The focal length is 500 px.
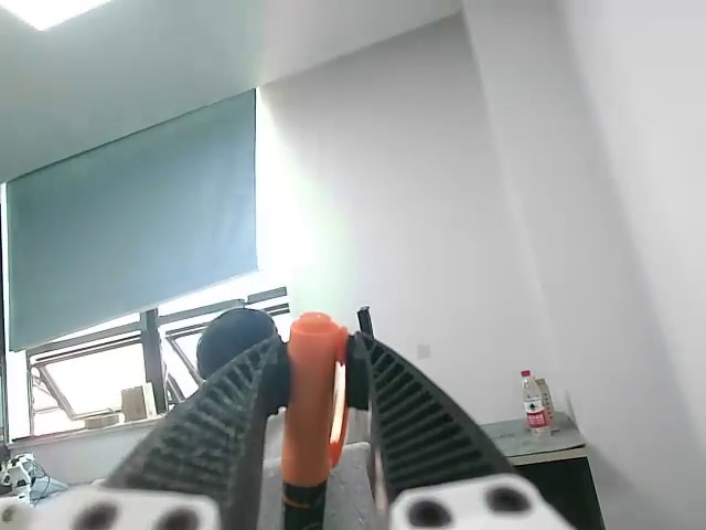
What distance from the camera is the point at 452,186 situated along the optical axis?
185.6cm

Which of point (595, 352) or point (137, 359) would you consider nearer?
point (595, 352)

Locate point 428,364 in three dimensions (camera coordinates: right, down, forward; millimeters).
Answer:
(294, 369, 1788)

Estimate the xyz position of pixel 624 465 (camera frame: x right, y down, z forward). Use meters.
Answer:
(0.824, 0.602, 1.482)

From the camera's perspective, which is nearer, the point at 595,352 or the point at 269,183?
the point at 595,352

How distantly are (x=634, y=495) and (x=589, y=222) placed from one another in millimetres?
818

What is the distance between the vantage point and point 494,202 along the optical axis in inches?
70.68

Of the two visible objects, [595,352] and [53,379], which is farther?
[53,379]

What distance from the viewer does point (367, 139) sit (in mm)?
2001

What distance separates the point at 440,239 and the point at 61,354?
6.421 ft

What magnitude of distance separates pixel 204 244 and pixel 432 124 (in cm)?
110.3

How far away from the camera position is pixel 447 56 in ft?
6.36

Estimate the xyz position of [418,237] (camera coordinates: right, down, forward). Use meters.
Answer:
(0.271, -0.089, 1.868)

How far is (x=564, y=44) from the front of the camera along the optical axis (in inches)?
65.09

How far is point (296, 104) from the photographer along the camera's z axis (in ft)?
7.00

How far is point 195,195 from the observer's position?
2.27 m

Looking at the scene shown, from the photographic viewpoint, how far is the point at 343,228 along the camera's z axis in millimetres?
1976

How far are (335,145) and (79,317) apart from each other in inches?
58.27

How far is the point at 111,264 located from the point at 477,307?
169.3 cm

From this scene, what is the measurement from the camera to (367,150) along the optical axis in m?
1.99

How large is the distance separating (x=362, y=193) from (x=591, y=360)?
99.4 cm
